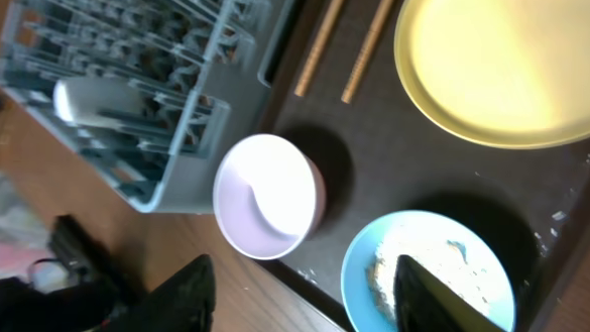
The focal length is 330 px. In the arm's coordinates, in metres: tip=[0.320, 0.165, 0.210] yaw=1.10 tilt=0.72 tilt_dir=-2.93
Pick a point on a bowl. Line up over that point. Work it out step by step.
Bowl: at (432, 226)
Going straight down, the gripper lands at: (421, 229)
Gap right in the image ≈ 0.008 m
Gap up in the image ≈ 0.003 m
Image right, in the arm's axes = (cos(yaw), sin(yaw)) = (cos(1.10), sin(1.10)) = (0.454, 0.891)
Image up, in the arm's axes = (-sin(yaw), cos(yaw)) = (-0.891, 0.454)
Move = gap right * image right + gap up * image up = 0.008 * (0.454, 0.891) + 0.003 * (-0.891, 0.454) = (0.001, 0.008) m
Goal = tip + move = (0.320, 0.165) + (0.001, 0.008) = (0.321, 0.173) m
Length of the move = sqrt(0.001^2 + 0.008^2) = 0.008 m
Already lined up (within 0.02 m)? 0.008 < 0.02, so yes
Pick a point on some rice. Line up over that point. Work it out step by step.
Rice: at (439, 254)
Going straight down, the gripper lands at: (421, 229)
Gap right in the image ≈ 0.012 m
Gap up in the image ≈ -0.021 m
Image right, in the arm's axes = (cos(yaw), sin(yaw)) = (cos(1.10), sin(1.10)) = (0.454, 0.891)
Image up, in the arm's axes = (-sin(yaw), cos(yaw)) = (-0.891, 0.454)
Move = gap right * image right + gap up * image up = 0.012 * (0.454, 0.891) + (-0.021) * (-0.891, 0.454) = (0.024, 0.001) m
Goal = tip + move = (0.320, 0.165) + (0.024, 0.001) = (0.344, 0.166) m
Length of the move = sqrt(0.024^2 + 0.001^2) = 0.024 m
Already lined up (within 0.02 m)? 0.024 >= 0.02, so no
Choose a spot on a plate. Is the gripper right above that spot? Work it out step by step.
Plate: at (510, 52)
Going straight down, the gripper lands at: (421, 229)
Gap right in the image ≈ 0.071 m
Gap up in the image ≈ 0.142 m
Image right, in the arm's axes = (cos(yaw), sin(yaw)) = (cos(1.10), sin(1.10)) = (0.454, 0.891)
Image up, in the arm's axes = (-sin(yaw), cos(yaw)) = (-0.891, 0.454)
Move = gap right * image right + gap up * image up = 0.071 * (0.454, 0.891) + 0.142 * (-0.891, 0.454) = (-0.094, 0.128) m
Goal = tip + move = (0.320, 0.165) + (-0.094, 0.128) = (0.226, 0.293) m
Length of the move = sqrt((-0.094)^2 + 0.128^2) = 0.159 m
Lined up (within 0.02 m)? 0.159 >= 0.02, so no
